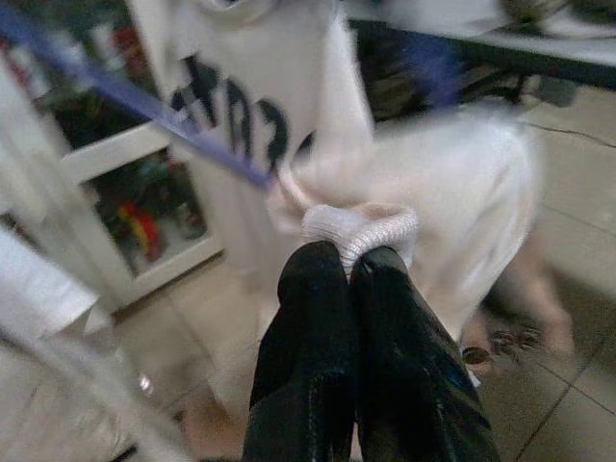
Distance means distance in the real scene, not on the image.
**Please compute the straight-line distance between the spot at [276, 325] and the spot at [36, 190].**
approx. 917 millimeters

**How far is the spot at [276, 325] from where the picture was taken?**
approx. 69 millimeters

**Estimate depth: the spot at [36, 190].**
approx. 789 millimeters

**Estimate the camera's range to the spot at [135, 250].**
approx. 1022 millimeters

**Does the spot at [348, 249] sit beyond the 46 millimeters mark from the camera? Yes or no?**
yes

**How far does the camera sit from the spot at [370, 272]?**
approx. 75 millimeters

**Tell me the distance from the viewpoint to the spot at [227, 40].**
approx. 414 millimeters

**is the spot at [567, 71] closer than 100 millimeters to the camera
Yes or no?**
no

